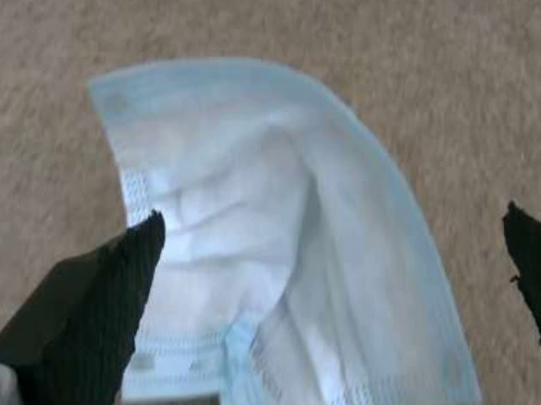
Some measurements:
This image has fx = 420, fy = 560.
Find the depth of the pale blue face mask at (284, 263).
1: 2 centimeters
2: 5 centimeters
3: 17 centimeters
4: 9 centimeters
3
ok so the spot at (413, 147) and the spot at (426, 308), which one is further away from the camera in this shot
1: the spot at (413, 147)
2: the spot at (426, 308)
1
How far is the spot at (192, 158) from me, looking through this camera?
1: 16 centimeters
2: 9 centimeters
1
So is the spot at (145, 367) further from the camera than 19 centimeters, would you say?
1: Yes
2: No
2
